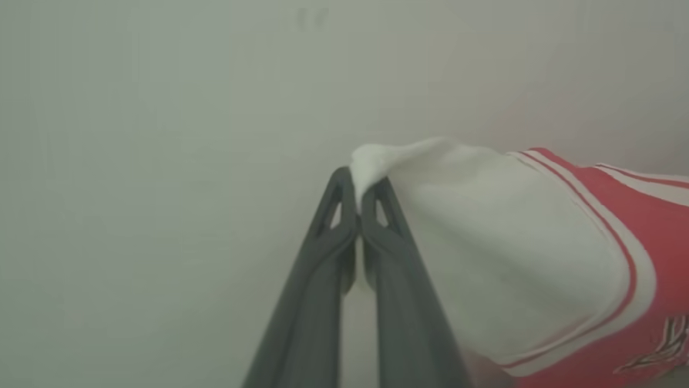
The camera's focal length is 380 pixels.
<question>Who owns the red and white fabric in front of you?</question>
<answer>I can't tell from the photo who owns the fabric.</answer>
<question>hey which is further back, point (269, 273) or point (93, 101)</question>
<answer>Point (269, 273).</answer>
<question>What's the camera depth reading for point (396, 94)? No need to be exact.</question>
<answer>27 cm.</answer>
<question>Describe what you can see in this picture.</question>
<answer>My dark grey gripper is pinching a piece of white fabric with red sections and stripes, against a plain pale background.</answer>
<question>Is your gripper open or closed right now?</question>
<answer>Closed, pinching some fabric.</answer>
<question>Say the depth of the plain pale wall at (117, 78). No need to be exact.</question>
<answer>24 cm.</answer>
